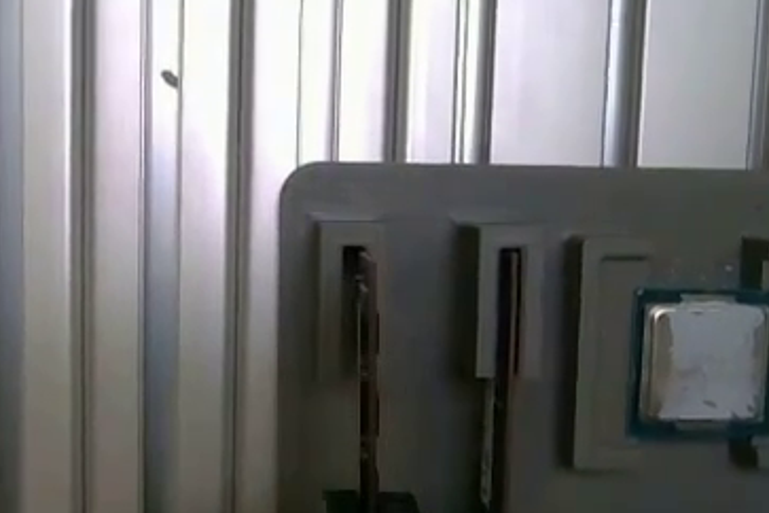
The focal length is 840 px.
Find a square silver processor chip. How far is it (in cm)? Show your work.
Pixel: (708, 344)
Edge pixels: (701, 427), (708, 296)
Span in the image = √((708 - 701)² + (427 - 296)²) = 131 px
Actual span ≈ 3.2 cm
Distance = focal length · actual span / span in the image = 840 · 3.2 / 131 = 20.5 cm
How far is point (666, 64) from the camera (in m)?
0.21
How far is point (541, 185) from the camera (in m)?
0.21
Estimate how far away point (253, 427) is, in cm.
21.8
